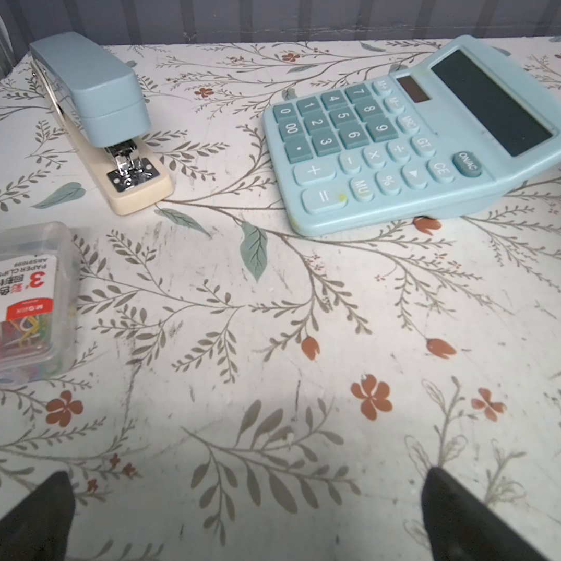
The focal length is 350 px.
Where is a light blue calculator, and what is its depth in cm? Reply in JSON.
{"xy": [424, 141], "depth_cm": 19.9}
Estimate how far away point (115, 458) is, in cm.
13.5
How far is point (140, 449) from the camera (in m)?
0.137
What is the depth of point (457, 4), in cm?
32.3
